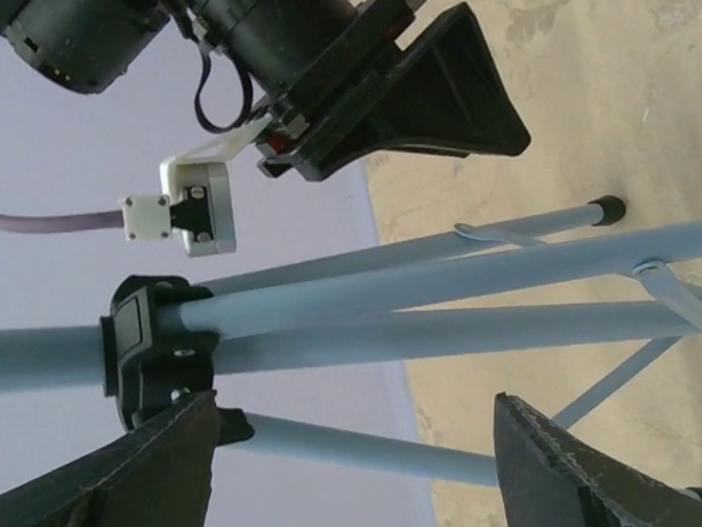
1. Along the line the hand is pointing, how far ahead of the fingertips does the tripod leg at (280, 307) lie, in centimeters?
4.0 centimeters
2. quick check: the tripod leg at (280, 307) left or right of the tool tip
left
